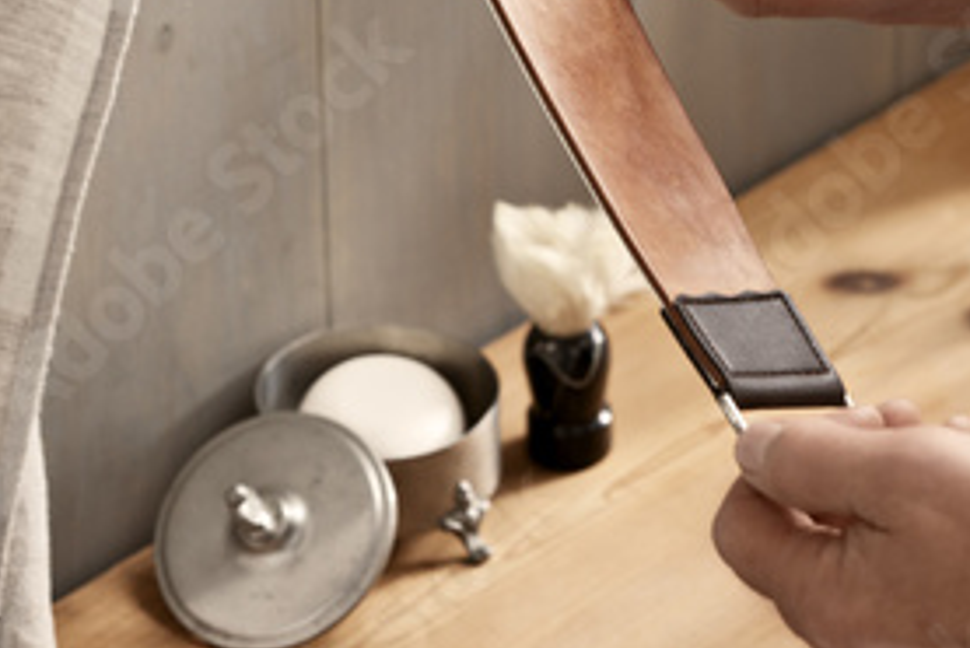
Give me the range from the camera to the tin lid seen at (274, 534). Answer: 126.3 cm or so.
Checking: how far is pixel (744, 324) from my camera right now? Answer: Close to 106.7 cm.
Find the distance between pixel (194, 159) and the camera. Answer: Around 130.6 cm.
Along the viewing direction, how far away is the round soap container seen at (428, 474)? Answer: 130.8 cm.
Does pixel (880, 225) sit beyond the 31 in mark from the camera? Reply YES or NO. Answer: YES
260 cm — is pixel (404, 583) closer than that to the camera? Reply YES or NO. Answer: YES
